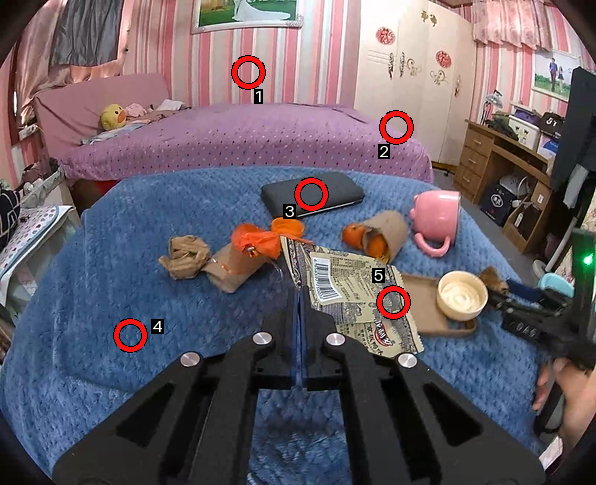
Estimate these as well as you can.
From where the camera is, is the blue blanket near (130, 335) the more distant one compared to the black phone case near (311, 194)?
No

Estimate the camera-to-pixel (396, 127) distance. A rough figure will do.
Maybe 2.11 metres.

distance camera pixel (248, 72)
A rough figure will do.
Somewhere near 2.17 metres.

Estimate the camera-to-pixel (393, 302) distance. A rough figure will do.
0.16 metres from the camera.

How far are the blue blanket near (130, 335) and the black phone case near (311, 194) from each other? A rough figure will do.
Just about 0.29 metres.

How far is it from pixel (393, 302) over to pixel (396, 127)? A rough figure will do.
~2.51 metres

